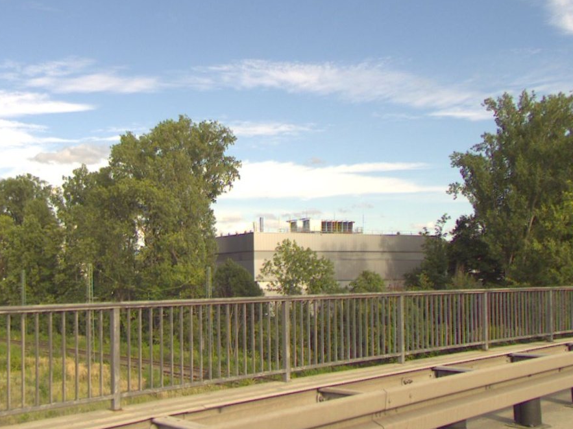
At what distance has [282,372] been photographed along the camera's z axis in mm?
66629

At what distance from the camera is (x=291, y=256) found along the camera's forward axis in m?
74.2

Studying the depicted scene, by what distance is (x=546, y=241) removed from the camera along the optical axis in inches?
2733

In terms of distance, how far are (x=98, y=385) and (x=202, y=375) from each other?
14203mm

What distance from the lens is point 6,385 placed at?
167 ft

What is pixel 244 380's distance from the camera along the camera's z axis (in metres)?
54.6

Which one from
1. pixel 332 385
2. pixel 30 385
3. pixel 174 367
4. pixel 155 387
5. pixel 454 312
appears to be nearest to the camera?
pixel 454 312

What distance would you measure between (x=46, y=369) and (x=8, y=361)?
7.47m

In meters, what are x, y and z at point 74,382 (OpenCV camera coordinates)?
(-18.65, 14.29, 54.05)

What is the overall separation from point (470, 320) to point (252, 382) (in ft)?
151

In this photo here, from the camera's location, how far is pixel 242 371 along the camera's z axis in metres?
68.9

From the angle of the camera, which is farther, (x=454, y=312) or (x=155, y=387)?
(x=155, y=387)

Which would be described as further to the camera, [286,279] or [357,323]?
[286,279]

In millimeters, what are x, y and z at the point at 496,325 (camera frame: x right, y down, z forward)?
(3421, 1822, 11632)

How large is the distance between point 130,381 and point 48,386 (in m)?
6.73

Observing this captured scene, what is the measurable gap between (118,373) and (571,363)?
51.5 meters

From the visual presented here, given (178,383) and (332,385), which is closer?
(178,383)

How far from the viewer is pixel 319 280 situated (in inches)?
2848

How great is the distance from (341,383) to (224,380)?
1175 centimetres

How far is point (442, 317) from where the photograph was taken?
10424mm

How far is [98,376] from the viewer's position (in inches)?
2211

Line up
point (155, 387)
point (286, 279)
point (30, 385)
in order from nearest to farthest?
point (155, 387) → point (30, 385) → point (286, 279)

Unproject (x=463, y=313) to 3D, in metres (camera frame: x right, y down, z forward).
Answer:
(2.70, 1.52, 10.82)
